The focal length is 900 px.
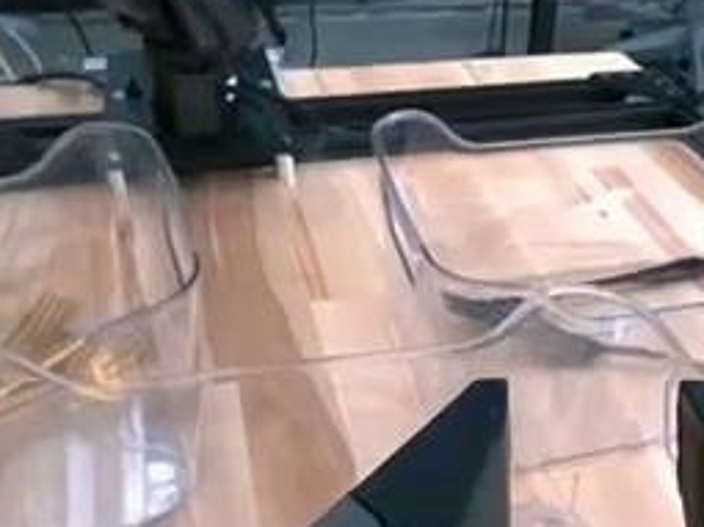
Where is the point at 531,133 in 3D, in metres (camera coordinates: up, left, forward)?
(0.101, -0.141, 0.684)

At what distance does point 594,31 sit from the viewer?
3259 millimetres

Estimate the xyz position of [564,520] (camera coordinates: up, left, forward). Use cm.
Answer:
(-10.7, -8.9, 36.4)

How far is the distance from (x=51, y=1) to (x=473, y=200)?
56.3 centimetres

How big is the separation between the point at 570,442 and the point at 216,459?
15.7 cm

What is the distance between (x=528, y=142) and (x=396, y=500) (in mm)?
631

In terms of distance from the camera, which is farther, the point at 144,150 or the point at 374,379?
the point at 144,150

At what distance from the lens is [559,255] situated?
1.771 ft

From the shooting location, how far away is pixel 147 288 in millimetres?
526

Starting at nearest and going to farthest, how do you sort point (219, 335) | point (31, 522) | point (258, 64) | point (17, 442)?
point (31, 522) < point (17, 442) < point (219, 335) < point (258, 64)

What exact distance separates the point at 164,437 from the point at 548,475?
172 millimetres

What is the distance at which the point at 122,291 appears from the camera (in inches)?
20.63

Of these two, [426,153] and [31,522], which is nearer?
[31,522]

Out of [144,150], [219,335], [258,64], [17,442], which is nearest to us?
[17,442]

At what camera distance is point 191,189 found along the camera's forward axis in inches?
24.57

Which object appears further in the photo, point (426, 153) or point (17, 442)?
point (426, 153)

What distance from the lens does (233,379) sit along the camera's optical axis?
0.453 meters

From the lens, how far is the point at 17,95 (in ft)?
2.478

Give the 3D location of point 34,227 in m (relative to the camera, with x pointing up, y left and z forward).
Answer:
(0.022, 0.187, 0.585)

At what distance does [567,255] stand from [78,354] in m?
0.277

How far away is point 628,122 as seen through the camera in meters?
0.691

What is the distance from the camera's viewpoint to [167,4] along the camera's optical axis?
0.585m

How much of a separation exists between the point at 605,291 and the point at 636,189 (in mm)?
136
